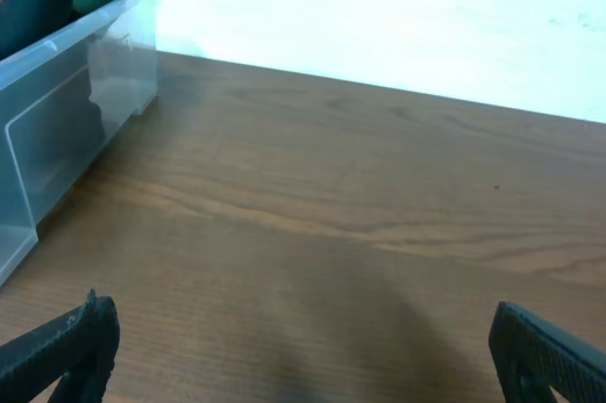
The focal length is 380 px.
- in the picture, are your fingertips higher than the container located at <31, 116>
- No.
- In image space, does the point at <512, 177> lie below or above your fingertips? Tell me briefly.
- In the picture, the point at <512, 177> is above the fingertips.
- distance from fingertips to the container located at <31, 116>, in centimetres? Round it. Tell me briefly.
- Straight-line range from the fingertips to the container located at <31, 116>: 27 cm.
